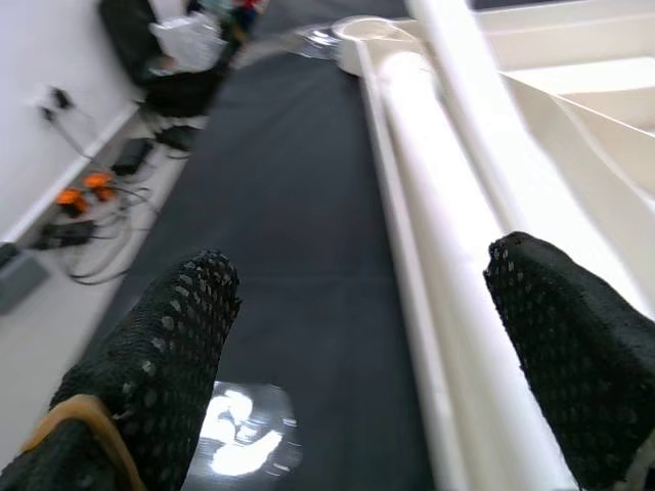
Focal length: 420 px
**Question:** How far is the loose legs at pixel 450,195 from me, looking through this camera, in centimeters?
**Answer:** approximately 19.1 cm

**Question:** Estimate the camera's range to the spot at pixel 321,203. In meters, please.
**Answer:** approximately 0.267 m

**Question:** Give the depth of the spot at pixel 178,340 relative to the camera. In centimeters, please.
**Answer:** approximately 6.9 cm

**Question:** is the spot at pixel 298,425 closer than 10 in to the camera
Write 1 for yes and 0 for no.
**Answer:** 1

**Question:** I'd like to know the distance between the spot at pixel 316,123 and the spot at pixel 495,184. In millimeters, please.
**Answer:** approximately 178 mm

